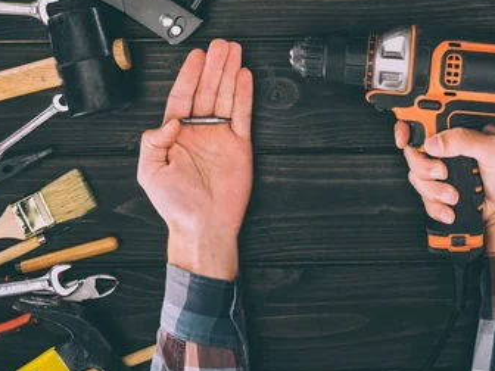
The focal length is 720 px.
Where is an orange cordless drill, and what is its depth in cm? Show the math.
Pixel: (438, 100)
Edges: (305, 39), (482, 186)
Span in the image = sqrt((482 - 305)^2 + (186 - 39)^2) = 230 px
Real span: about 19.7 cm
Distance from the camera = focal length * real span / span in the image = 720 * 19.7 / 230 = 61.7 cm
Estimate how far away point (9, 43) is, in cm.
68.4
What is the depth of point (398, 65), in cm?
61.1
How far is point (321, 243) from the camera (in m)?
0.694
